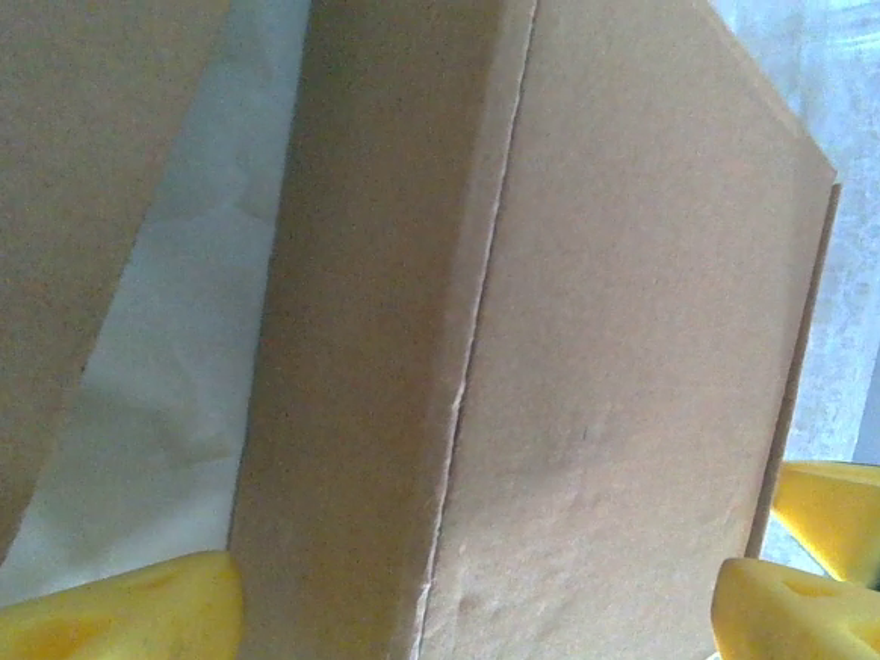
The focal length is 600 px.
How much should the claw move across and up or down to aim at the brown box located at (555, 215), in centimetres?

right 1.1, then up 5.4

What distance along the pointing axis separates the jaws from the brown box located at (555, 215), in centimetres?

2.0

